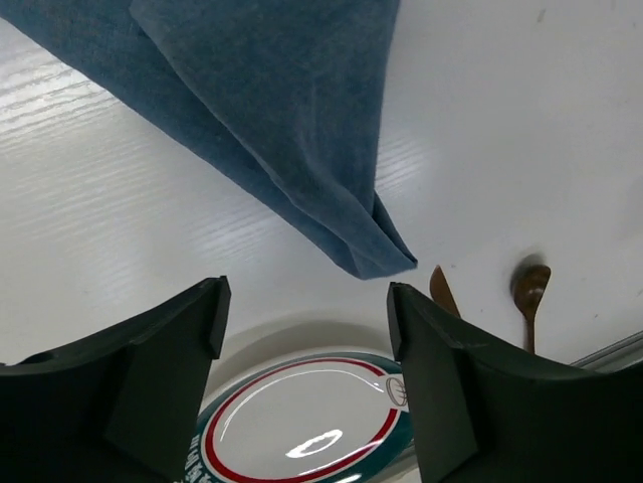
How far forward until the jaws are level with the plate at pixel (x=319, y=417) in centimetres? The plate: 1.7 cm.
What left-right shift would put the TCP in line with the plate in centimetres? Close to 0.5 cm to the right.
